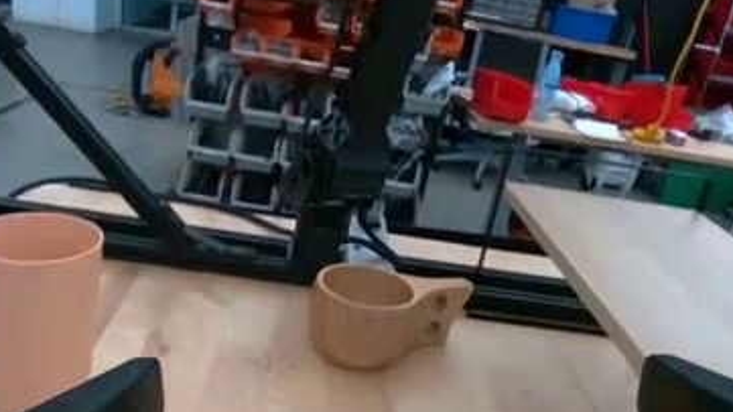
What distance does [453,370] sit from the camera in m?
0.57

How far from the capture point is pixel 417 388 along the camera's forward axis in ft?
1.75

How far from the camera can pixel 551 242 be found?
1.627 ft

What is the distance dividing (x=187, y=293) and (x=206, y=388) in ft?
0.50

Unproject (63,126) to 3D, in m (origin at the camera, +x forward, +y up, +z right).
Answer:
(0.609, 0.074, -0.284)

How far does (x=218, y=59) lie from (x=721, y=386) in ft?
7.59

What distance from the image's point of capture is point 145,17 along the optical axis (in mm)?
5751

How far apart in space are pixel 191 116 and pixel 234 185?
0.899 feet

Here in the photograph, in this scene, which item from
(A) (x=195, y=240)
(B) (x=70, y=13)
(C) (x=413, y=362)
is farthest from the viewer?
(B) (x=70, y=13)

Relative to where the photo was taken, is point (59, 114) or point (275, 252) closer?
point (59, 114)

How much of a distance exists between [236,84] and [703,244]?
1.88m

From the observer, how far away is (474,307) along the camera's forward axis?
2.263 ft

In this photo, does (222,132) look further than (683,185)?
No

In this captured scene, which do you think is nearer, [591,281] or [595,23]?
[591,281]

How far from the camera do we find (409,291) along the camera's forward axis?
56.5cm

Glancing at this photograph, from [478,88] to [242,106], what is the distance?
0.83 meters

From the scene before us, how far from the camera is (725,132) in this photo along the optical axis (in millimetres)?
2710

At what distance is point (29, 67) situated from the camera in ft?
1.94

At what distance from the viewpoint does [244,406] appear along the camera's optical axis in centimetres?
47.1

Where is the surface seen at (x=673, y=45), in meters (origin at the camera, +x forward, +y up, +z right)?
(4.597, 1.059, 2.041)

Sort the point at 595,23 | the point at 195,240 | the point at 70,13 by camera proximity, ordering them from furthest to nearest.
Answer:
1. the point at 70,13
2. the point at 595,23
3. the point at 195,240

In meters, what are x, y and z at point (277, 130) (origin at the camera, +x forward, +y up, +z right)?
(2.260, 0.251, -0.308)

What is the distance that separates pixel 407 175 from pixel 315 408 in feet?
6.15
